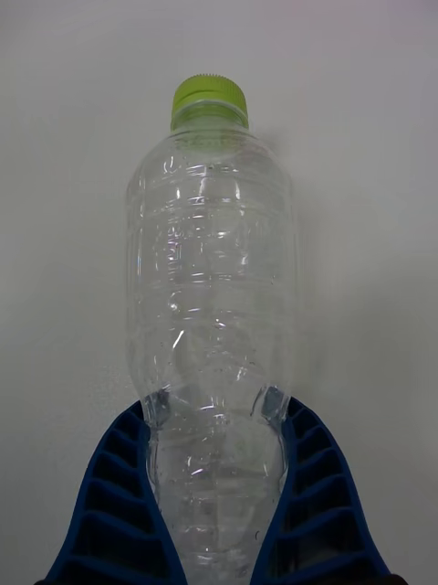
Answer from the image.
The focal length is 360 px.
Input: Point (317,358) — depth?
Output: 15.2 centimetres
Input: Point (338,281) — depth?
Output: 16.1 centimetres
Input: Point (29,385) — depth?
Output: 16.1 centimetres
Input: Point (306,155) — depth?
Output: 18.3 centimetres
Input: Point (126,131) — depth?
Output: 19.9 centimetres
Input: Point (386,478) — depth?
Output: 13.6 centimetres
